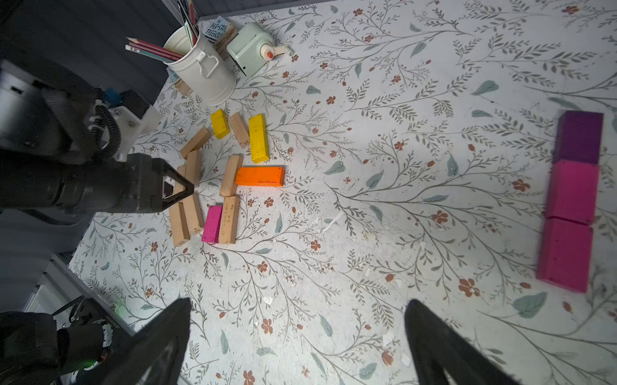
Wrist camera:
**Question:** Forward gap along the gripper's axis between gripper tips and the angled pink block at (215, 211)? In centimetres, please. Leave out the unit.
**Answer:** 26

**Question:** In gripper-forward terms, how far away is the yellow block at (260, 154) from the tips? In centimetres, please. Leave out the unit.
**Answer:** 31

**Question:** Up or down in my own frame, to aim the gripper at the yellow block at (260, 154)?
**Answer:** down

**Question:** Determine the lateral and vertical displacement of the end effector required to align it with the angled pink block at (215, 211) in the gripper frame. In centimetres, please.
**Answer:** left: 15, then down: 12

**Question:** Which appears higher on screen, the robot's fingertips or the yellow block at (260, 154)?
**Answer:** The yellow block at (260, 154)

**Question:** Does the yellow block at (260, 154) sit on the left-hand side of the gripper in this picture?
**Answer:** Yes

